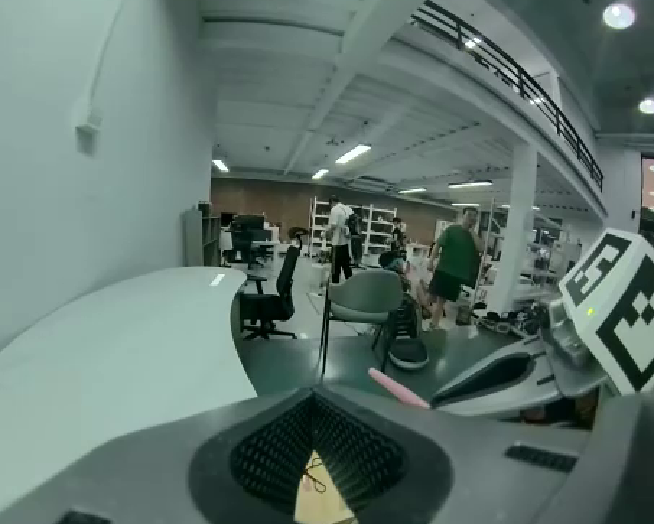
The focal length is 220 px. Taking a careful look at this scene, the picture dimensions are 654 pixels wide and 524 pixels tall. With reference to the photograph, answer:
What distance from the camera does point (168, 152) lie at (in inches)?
42.07

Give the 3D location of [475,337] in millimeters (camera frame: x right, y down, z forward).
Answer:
(1710, 823, 2174)

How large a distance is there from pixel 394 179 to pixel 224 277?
210.48 inches

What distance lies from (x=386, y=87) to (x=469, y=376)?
9.507ft

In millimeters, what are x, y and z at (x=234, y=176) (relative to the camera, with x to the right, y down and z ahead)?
(-2223, -2124, 4945)

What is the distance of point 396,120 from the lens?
2.868 meters

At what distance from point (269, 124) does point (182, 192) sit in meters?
2.515

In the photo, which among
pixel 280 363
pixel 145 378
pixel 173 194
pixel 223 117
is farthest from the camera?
pixel 223 117

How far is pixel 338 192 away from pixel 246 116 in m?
2.726

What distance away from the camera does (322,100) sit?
2361 millimetres

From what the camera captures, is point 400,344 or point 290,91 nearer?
point 400,344

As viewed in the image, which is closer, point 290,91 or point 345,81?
point 345,81

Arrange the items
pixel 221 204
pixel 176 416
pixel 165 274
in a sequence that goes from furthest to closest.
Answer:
pixel 221 204
pixel 165 274
pixel 176 416

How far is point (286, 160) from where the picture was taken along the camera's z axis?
4.888 metres

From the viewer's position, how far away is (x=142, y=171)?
0.813 m

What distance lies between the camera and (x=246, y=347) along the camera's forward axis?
5.210ft

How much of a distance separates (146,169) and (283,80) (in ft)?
6.609

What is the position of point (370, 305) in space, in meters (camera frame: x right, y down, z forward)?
(0.255, 0.251, 1.253)

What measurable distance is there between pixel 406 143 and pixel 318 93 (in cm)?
206.3

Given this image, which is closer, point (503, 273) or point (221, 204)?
point (503, 273)

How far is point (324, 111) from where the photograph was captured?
97.81 inches

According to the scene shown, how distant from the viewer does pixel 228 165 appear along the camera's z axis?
480.7cm

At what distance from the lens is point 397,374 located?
149.1cm
